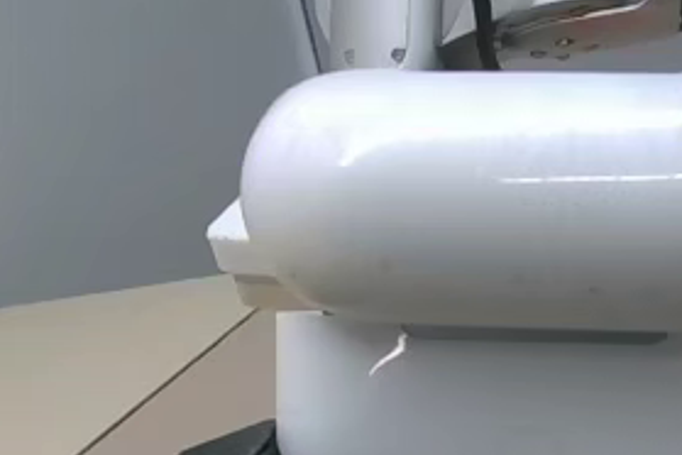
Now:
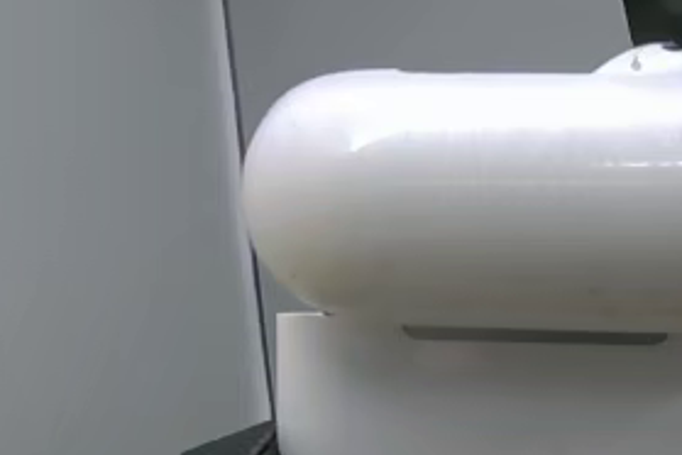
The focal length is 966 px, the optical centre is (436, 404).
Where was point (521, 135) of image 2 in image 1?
moved
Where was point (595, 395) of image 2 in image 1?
moved
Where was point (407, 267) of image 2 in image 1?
moved
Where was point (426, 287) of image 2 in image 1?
moved
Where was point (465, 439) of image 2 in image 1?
moved
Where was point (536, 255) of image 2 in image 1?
moved
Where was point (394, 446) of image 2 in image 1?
moved
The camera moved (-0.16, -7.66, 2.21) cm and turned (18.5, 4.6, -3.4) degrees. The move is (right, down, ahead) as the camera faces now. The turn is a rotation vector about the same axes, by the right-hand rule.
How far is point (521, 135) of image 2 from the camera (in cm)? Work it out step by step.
Match in image 1: it moved, so can't triangulate
Depth ≈ 7.3 cm
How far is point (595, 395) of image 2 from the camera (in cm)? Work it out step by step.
Match in image 1: it moved, so can't triangulate
Depth ≈ 8.7 cm
